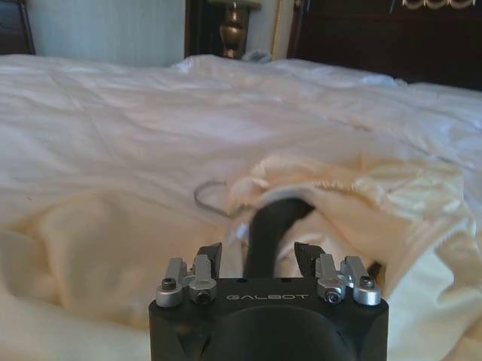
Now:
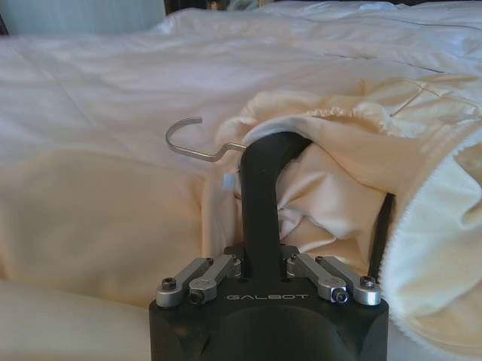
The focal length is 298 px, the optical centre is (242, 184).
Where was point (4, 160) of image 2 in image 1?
[37, 185]
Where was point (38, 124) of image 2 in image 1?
[67, 153]
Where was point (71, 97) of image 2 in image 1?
[98, 130]
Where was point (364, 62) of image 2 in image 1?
[362, 134]
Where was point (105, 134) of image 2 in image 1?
[127, 171]
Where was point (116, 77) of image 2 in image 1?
[138, 115]
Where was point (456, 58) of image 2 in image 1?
[442, 144]
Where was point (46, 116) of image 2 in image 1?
[74, 146]
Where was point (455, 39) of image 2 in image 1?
[443, 126]
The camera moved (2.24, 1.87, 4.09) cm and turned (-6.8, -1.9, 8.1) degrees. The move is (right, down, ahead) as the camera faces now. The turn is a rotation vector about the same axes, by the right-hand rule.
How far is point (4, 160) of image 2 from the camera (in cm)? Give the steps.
Same point in image 1: (37, 185)
Lens distortion: small
Without the rotation = (37, 185) rotated by (6.8, 1.9, -8.1) degrees = (51, 178)
Disparity in x = 51 - 4 = 47 px
Pixels from centre = 51 - 242 = -191 px
Depth = (focal length × move right - pixels from centre × move ahead) / disparity = (298 × 2.24 - (-191) × 4.09) / 47 = (667.52 - (-781.19)) / 47 = 1448.71 / 47 = 30.8 cm
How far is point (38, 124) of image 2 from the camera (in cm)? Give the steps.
Same point in image 1: (67, 153)
Lens distortion: small
Without the rotation = (67, 153) rotated by (6.8, 1.9, -8.1) degrees = (73, 142)
Disparity in x = 73 - 38 = 35 px
Pixels from centre = 73 - 242 = -169 px
Depth = (focal length × move right - pixels from centre × move ahead) / disparity = (298 × 2.24 - (-169) × 4.09) / 35 = (667.52 - (-691.21)) / 35 = 1358.73 / 35 = 38.8 cm
